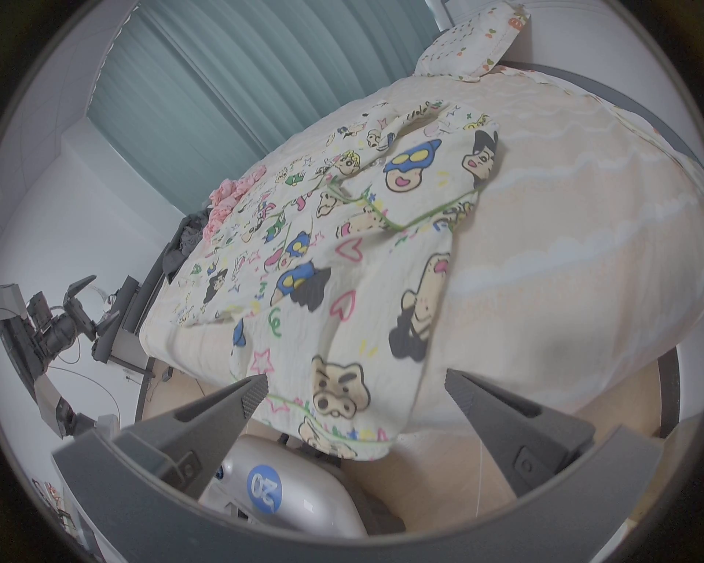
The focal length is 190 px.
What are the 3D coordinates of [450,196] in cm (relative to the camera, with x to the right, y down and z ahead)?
(6.8, -5.8, 11.4)

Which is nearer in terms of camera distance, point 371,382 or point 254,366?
point 371,382

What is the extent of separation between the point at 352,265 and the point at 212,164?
89.52 inches

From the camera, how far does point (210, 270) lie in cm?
29.4

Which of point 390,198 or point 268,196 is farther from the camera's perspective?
point 268,196

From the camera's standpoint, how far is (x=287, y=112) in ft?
3.754

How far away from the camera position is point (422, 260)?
0.114m

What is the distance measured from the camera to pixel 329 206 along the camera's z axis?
0.623 ft

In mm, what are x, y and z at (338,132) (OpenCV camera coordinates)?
(-28, -318, 339)

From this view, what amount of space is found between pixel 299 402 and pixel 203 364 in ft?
0.613

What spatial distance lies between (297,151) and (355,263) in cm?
67.5

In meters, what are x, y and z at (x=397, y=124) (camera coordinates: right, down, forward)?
(0.065, -0.225, 0.218)

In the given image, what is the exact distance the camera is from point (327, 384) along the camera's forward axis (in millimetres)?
114

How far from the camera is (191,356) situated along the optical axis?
0.752 ft

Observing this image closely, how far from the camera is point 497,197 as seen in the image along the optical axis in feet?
0.357

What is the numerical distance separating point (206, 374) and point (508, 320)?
331 mm

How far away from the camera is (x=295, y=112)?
1149 mm

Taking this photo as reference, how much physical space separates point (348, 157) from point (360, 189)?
0.074 meters

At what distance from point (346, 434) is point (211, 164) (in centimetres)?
235.9

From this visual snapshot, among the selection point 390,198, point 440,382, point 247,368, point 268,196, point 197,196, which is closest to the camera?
point 440,382

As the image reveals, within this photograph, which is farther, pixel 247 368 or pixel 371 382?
pixel 247 368

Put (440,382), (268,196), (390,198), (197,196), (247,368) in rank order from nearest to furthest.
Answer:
(440,382) < (390,198) < (247,368) < (268,196) < (197,196)

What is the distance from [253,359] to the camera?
15.3 cm
